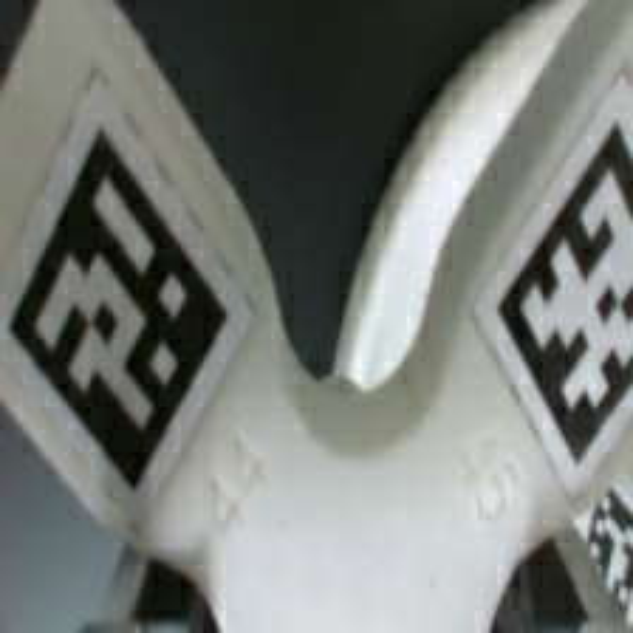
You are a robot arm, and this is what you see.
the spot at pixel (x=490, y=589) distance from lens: 0.07 meters
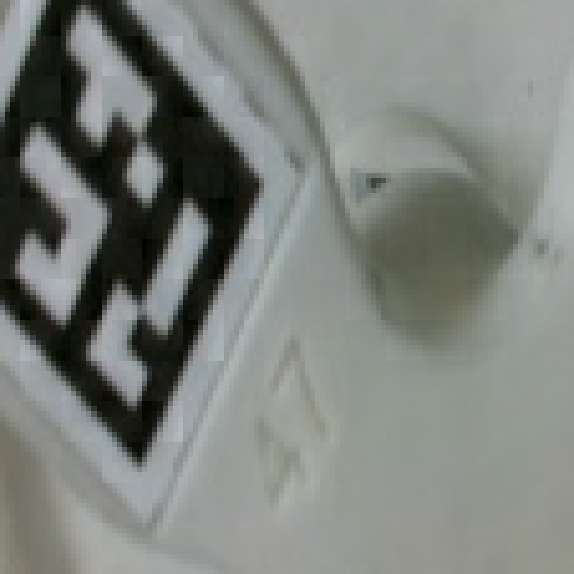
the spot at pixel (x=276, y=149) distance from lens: 0.07 meters
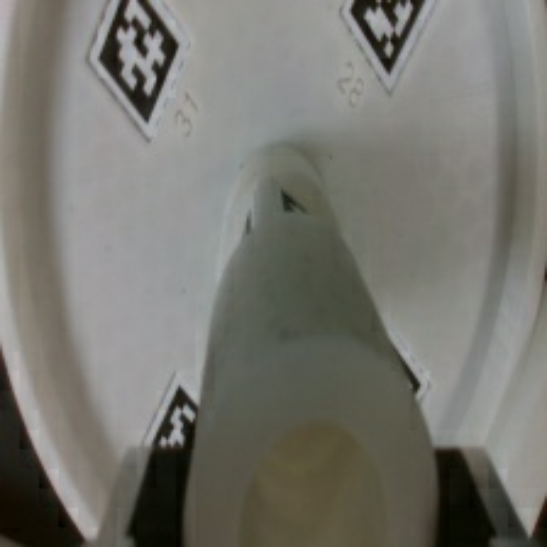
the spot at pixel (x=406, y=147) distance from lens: 0.15 meters
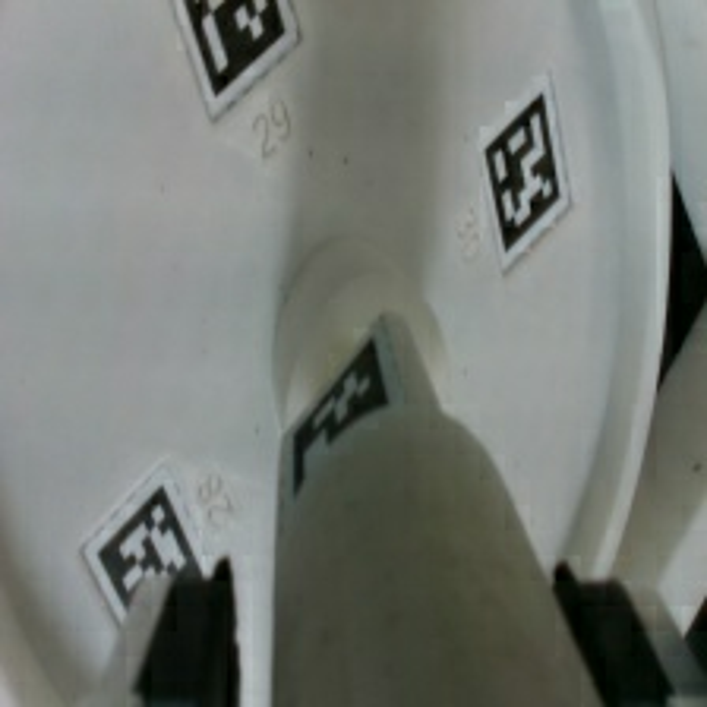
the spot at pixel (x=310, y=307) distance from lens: 0.13 meters
